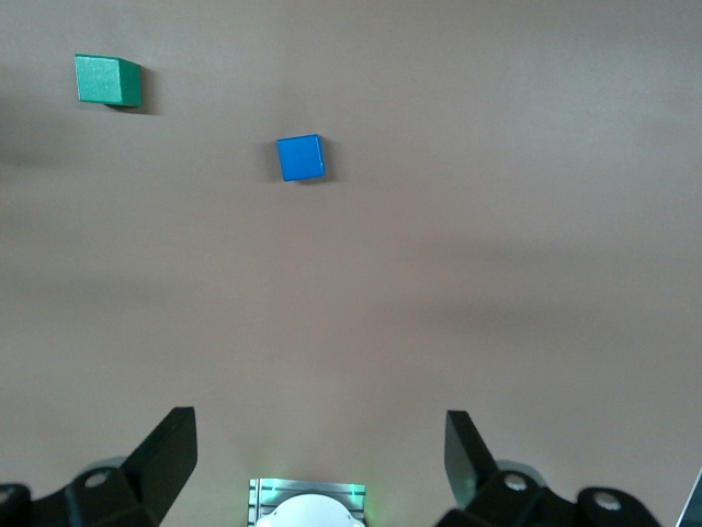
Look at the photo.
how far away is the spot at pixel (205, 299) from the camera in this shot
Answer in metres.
0.605
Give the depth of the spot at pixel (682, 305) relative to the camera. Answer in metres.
0.638
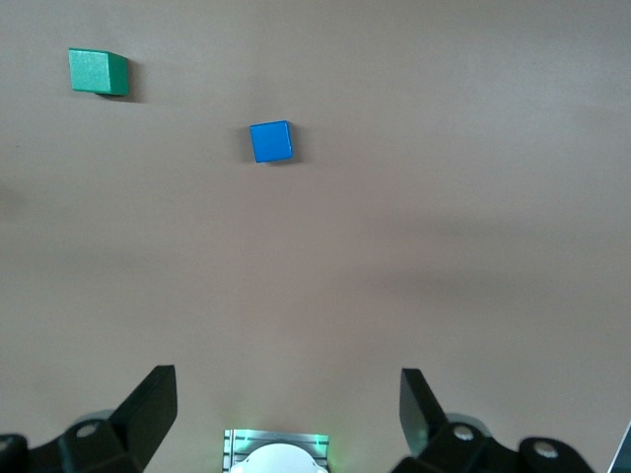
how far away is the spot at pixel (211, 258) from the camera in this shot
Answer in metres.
0.602
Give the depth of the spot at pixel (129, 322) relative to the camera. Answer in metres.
0.629
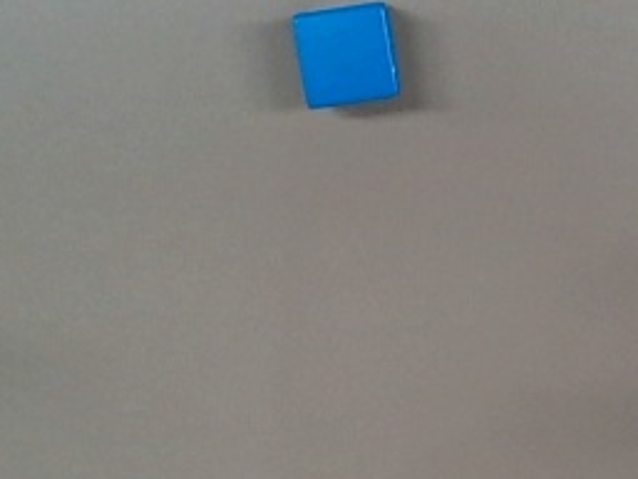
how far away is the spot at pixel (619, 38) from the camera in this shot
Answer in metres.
0.547
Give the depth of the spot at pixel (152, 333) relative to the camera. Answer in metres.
0.617
